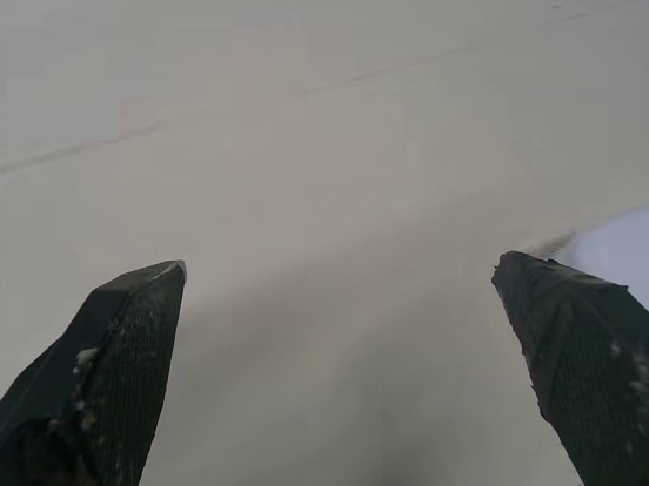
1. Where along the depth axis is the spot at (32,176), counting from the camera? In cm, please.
It's roughly 19.3 cm from the lens.
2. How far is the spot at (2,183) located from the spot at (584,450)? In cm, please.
Roughly 21.9 cm in a straight line.
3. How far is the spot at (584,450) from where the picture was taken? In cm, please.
It's about 7.4 cm away.
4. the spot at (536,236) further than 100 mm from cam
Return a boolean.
true
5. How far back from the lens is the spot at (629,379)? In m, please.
That's 0.064 m.
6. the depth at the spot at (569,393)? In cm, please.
7.7 cm, roughly.
